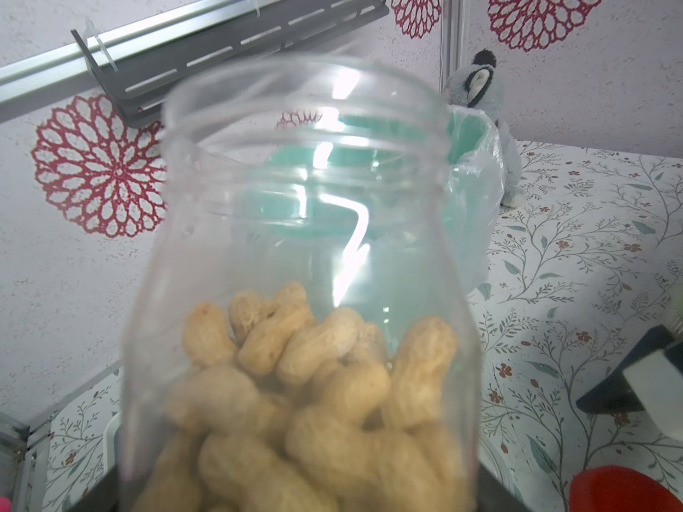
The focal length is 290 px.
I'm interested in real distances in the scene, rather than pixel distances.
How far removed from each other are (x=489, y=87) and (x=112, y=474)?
2.044ft

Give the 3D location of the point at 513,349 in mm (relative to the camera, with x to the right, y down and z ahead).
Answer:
(211, 109, 393)

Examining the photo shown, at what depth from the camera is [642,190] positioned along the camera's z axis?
55.0cm

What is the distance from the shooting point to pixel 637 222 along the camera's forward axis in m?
0.50

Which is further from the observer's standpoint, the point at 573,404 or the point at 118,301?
the point at 118,301

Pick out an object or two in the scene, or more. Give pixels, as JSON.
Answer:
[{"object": "open jar", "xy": [303, 199]}, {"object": "peanuts", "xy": [303, 400]}]

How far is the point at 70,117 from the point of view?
1.122 feet

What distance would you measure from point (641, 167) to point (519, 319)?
0.41 metres

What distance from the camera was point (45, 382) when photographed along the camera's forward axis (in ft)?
1.42

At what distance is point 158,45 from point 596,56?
31.85 inches

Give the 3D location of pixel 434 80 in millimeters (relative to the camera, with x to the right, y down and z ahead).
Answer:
(248, -452, 822)

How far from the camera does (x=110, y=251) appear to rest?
1.406 ft

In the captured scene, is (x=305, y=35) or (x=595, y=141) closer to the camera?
(x=305, y=35)

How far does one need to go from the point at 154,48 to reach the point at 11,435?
634mm

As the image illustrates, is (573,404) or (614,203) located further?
(614,203)

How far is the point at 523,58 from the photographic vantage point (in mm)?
719

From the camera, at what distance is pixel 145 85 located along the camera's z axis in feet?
1.12

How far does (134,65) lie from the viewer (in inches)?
13.86
